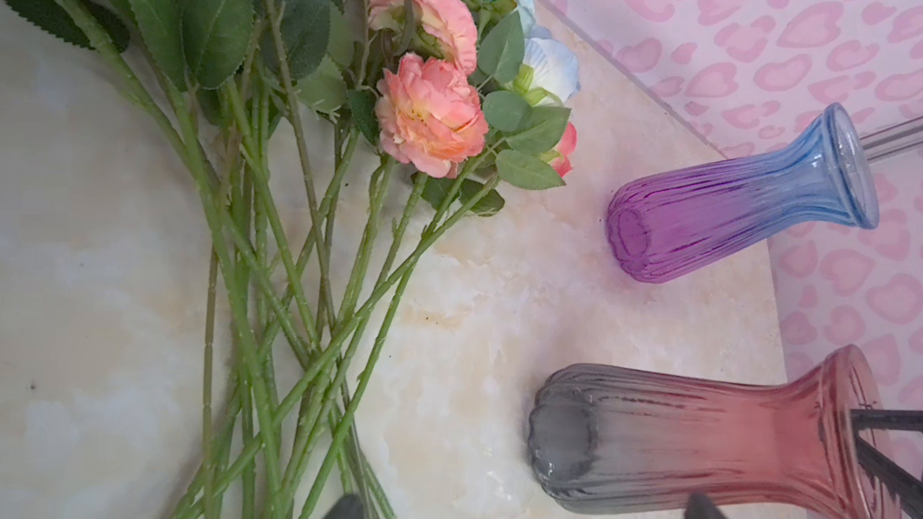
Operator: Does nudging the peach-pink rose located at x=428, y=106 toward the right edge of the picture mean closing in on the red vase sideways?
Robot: yes
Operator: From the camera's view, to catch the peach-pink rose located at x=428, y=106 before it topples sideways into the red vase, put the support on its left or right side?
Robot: right
